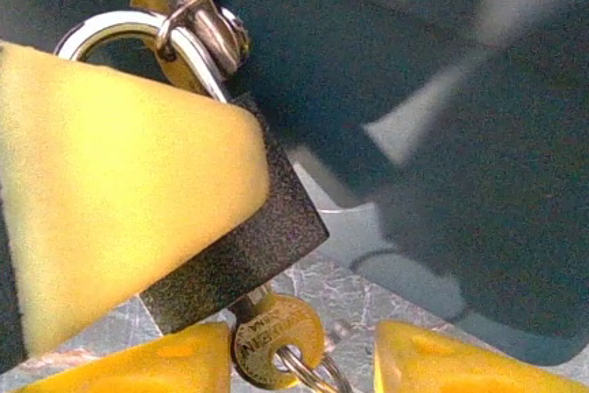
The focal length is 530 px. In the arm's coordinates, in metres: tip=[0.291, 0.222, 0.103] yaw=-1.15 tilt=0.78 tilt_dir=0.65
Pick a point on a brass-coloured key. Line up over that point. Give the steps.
Brass-coloured key: pixel (269, 337)
Going straight down, the gripper lands at: (311, 344)
Offset right in the image ≈ -0.006 m
Offset up in the image ≈ 0.001 m
Image right, in the arm's axes = (cos(yaw), sin(yaw)) = (cos(-1.15), sin(-1.15)) = (0.408, -0.913)
Image up, in the arm's axes = (-sin(yaw), cos(yaw)) = (0.913, 0.408)
Move = offset right · image right + offset up · image up = -0.006 · (0.408, -0.913) + 0.001 · (0.913, 0.408) = (-0.002, 0.006) m
Goal = tip + move = (0.291, 0.222) + (-0.002, 0.006) = (0.289, 0.228) m
Distance to move = √((-0.002)² + 0.006²) = 0.006 m
Lined up before the move (within 0.02 m)? 0.006 < 0.02, so yes
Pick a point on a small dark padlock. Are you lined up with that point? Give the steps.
Small dark padlock: pixel (258, 246)
Going straight down, the gripper lands at: (311, 344)
Offset right in the image ≈ -0.006 m
Offset up in the image ≈ 0.017 m
Image right, in the arm's axes = (cos(yaw), sin(yaw)) = (cos(-1.15), sin(-1.15)) = (0.408, -0.913)
Image up, in the arm's axes = (-sin(yaw), cos(yaw)) = (0.913, 0.408)
Move = offset right · image right + offset up · image up = -0.006 · (0.408, -0.913) + 0.017 · (0.913, 0.408) = (0.013, 0.012) m
Goal = tip + move = (0.291, 0.222) + (0.013, 0.012) = (0.304, 0.234) m
Distance to move = √(0.013² + 0.012²) = 0.018 m
Lined up (within 0.02 m)? 0.018 < 0.02, so yes
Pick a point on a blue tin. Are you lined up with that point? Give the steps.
Blue tin: pixel (477, 96)
Going straight down, the gripper lands at: (311, 344)
Offset right in the image ≈ 0.031 m
Offset up in the image ≈ 0.038 m
Image right, in the arm's axes = (cos(yaw), sin(yaw)) = (cos(-1.15), sin(-1.15)) = (0.408, -0.913)
Image up, in the arm's axes = (-sin(yaw), cos(yaw)) = (0.913, 0.408)
Move = offset right · image right + offset up · image up = 0.031 · (0.408, -0.913) + 0.038 · (0.913, 0.408) = (0.047, -0.013) m
Goal = tip + move = (0.291, 0.222) + (0.047, -0.013) = (0.338, 0.209) m
Distance to move = √(0.047² + (-0.013)²) = 0.049 m
Lined up (within 0.02 m)? 0.049 ≥ 0.02, so no
